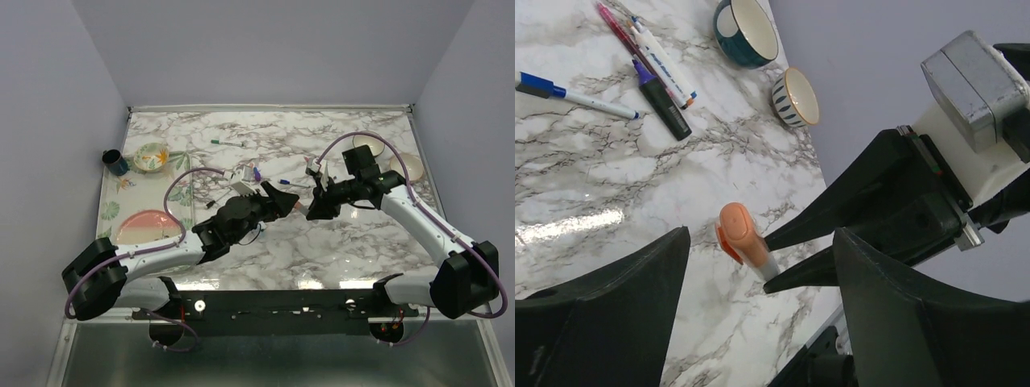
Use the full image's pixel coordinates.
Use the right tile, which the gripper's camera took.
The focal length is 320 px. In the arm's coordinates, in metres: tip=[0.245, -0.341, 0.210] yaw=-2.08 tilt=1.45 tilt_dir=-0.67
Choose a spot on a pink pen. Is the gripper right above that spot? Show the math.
Pink pen: pixel (623, 33)
Spot straight below the gripper: (756, 238)
Offset right in the picture ~ -0.034 m
Offset up in the picture ~ 0.271 m
Picture right, in the arm's axes = (cos(yaw), sin(yaw)) = (cos(-2.08), sin(-2.08)) = (-0.487, -0.873)
Picture up, in the arm's axes = (-sin(yaw), cos(yaw)) = (0.873, -0.487)
Move = offset right * picture right + offset up * picture up = -0.034 * (-0.487, -0.873) + 0.271 * (0.873, -0.487) = (0.253, -0.102) m
Goal = tip + move = (0.245, -0.341) + (0.253, -0.102) = (0.498, -0.443) m
Distance to move = sqrt(0.253**2 + (-0.102)**2) = 0.273 m
Lined up (within 0.02 m)? 0.273 >= 0.02, so no
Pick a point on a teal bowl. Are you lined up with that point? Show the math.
Teal bowl: pixel (747, 31)
Spot straight below the gripper: (756, 238)
Offset right in the picture ~ 0.099 m, after correcting for the viewing angle (in raw pixels, the point is left of the landing spot)
Offset up in the picture ~ 0.377 m
Picture right, in the arm's axes = (cos(yaw), sin(yaw)) = (cos(-2.08), sin(-2.08)) = (-0.487, -0.873)
Picture up, in the arm's axes = (-sin(yaw), cos(yaw)) = (0.873, -0.487)
Move = offset right * picture right + offset up * picture up = 0.099 * (-0.487, -0.873) + 0.377 * (0.873, -0.487) = (0.281, -0.270) m
Goal = tip + move = (0.245, -0.341) + (0.281, -0.270) = (0.526, -0.611) m
Distance to move = sqrt(0.281**2 + (-0.270)**2) = 0.390 m
Lined up (within 0.02 m)? 0.390 >= 0.02, so no
